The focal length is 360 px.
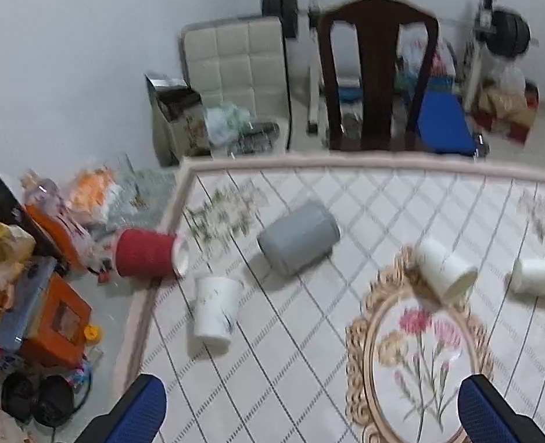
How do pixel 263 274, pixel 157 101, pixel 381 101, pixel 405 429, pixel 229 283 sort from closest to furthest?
1. pixel 405 429
2. pixel 229 283
3. pixel 263 274
4. pixel 157 101
5. pixel 381 101

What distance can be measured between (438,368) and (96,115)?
928mm

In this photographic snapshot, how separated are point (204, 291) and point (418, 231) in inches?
14.46

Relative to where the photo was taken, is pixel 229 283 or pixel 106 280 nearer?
pixel 229 283

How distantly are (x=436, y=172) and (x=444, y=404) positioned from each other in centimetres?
46.4

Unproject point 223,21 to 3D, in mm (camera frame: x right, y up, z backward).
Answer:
(-206, 793, -1247)

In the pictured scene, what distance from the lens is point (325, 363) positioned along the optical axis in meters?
0.450

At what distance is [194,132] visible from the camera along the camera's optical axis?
1159 mm

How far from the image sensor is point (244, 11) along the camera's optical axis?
196.8 cm

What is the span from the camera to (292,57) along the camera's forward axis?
7.255ft

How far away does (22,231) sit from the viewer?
48.3 centimetres

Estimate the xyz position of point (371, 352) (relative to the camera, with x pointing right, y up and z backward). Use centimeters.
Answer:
(13.4, -17.7, -44.9)

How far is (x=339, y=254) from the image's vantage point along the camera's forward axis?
0.566 meters

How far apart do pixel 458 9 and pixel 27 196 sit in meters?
2.405

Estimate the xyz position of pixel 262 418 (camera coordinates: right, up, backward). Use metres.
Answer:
(-0.017, -0.250, -0.409)

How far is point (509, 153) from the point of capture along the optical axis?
5.918ft

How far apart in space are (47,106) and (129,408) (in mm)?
771

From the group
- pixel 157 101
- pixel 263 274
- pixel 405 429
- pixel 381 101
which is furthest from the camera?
pixel 381 101

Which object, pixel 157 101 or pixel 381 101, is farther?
pixel 381 101

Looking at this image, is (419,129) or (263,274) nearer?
(263,274)

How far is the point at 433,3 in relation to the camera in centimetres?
177.3

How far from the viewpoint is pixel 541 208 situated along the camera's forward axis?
1.919 feet

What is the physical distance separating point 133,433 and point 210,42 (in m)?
1.421
